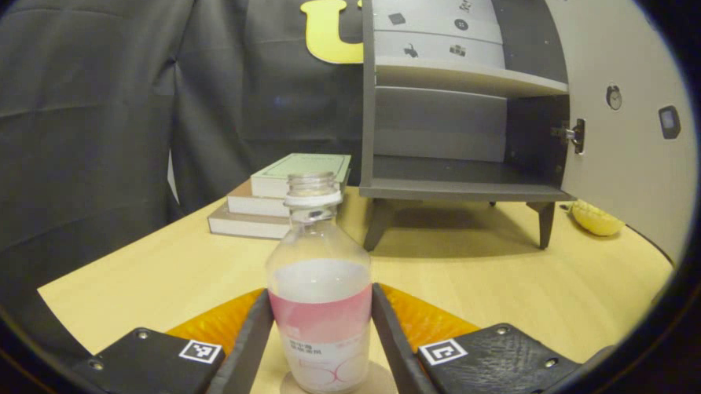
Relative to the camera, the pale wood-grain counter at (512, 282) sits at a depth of 0.335 m.
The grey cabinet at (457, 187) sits 0.373 m from the camera.
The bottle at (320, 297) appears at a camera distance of 0.116 m.
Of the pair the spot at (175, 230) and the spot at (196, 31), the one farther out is the spot at (196, 31).
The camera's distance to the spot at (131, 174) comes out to 0.628 m.
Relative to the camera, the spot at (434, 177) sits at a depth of 0.432 m.
